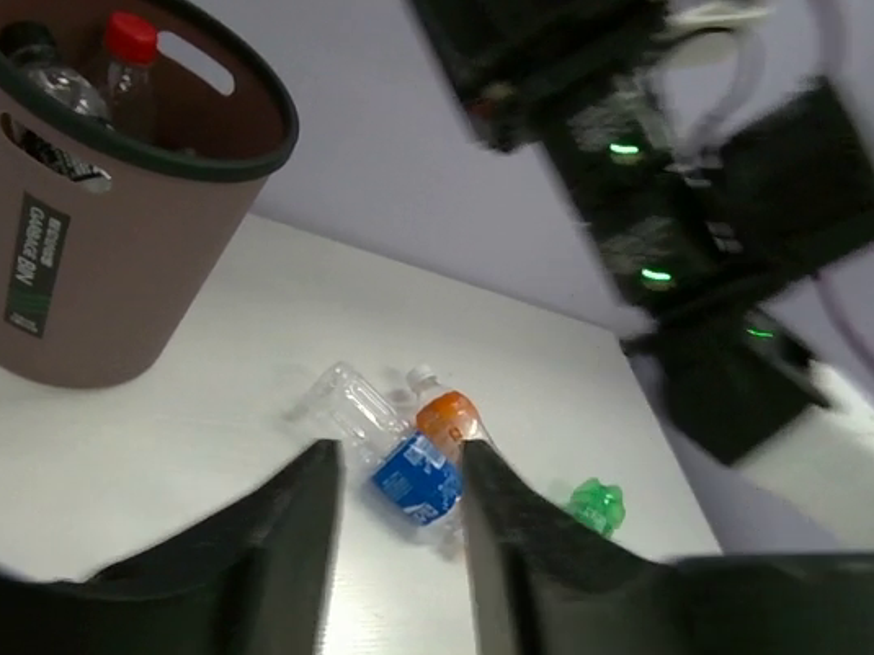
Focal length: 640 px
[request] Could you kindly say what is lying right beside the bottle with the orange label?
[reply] A clear bottle with a blue label is lying next to it.
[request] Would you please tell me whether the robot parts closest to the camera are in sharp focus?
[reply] No, they're blurry.
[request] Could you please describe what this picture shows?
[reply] A gripper's dark fingers reach towards clear plastic bottles lying on a white surface, with a brown garbage bin holding more bottles on the left and a blurry dark robot arm on the right.
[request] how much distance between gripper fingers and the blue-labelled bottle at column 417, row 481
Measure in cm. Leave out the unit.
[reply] 42.6
